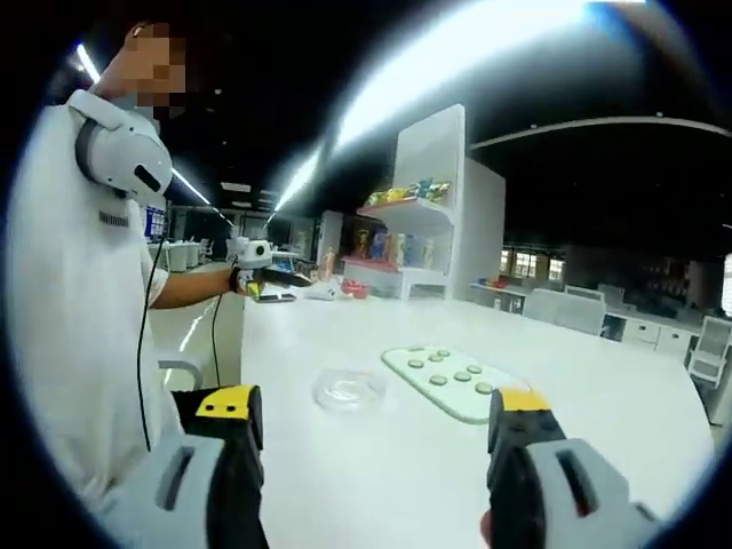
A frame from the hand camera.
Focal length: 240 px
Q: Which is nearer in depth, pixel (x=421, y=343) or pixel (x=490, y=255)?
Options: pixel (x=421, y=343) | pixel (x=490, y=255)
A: pixel (x=421, y=343)
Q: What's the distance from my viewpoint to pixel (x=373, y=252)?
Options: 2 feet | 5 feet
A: 5 feet
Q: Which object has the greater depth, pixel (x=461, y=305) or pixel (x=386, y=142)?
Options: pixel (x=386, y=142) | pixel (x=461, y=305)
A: pixel (x=386, y=142)
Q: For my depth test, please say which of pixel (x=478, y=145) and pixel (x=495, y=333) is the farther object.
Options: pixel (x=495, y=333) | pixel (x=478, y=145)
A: pixel (x=478, y=145)
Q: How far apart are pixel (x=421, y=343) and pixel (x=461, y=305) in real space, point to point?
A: 2 feet
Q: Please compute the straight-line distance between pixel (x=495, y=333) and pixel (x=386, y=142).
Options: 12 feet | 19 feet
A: 12 feet
